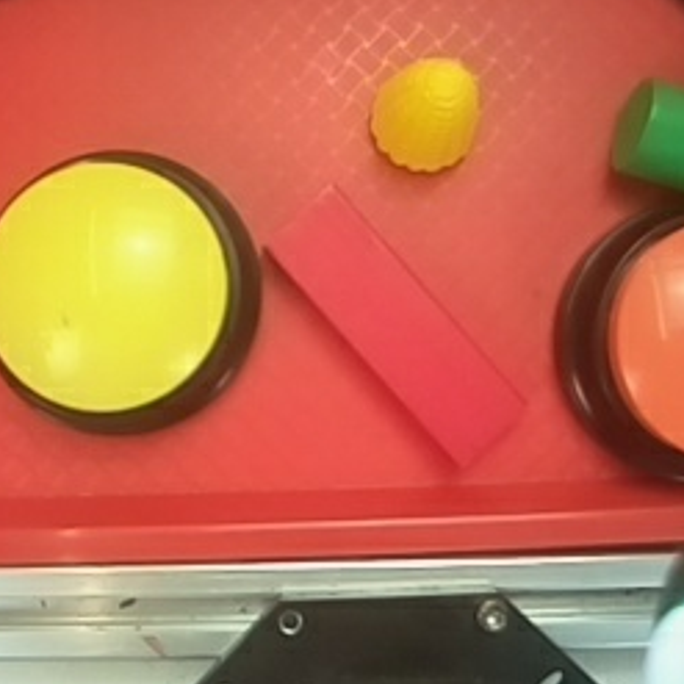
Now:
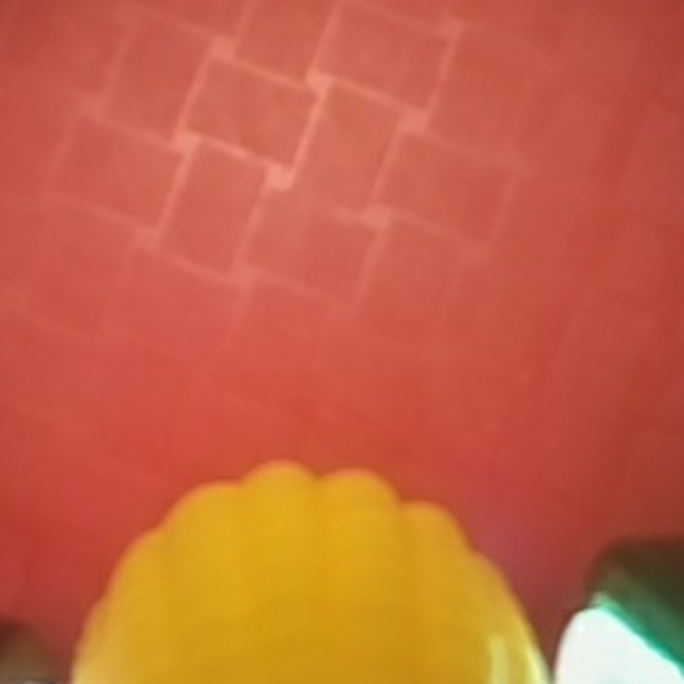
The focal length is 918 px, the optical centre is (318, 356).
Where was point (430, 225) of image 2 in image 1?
[466, 32]
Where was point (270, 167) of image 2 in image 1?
[434, 5]
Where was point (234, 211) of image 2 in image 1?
[422, 11]
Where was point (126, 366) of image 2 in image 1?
[384, 35]
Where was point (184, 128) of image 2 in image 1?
out of view
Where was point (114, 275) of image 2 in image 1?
[390, 14]
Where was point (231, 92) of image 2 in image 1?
out of view
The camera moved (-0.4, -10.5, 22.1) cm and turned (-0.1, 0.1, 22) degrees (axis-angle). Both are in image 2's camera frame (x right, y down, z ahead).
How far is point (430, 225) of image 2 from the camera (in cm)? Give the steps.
Match in image 1: (466, 32)
Lens distortion: small
With the camera's turn undone = (466, 32) rotated by (0.1, -0.1, -22) degrees = (332, -1)
Disparity in y = -1 - 225 = -226 px
Pixels from centre = -1 - 356 = -357 px
Depth = (focal length · move down - pixels from centre · move ahead) / disparity = (918 · (-10.5) - (-357) · 22.1) / (-226) = (-9639 - (-7889.7)) / (-226) = -1749.3 / (-226) = 7.7 cm
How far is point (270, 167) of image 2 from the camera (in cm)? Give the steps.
Match in image 1: (434, 5)
Lens distortion: small
With the camera's turn undone = (434, 5) rotated by (0.1, -0.1, -22) degrees = (292, -14)
Disparity in y = -14 - 167 = -181 px
Pixels from centre = -14 - 356 = -370 px
Depth = (focal length · move down - pixels from centre · move ahead) / disparity = (918 · (-10.5) - (-370) · 22.1) / (-181) = (-9639 - (-8177)) / (-181) = -1462 / (-181) = 8.1 cm
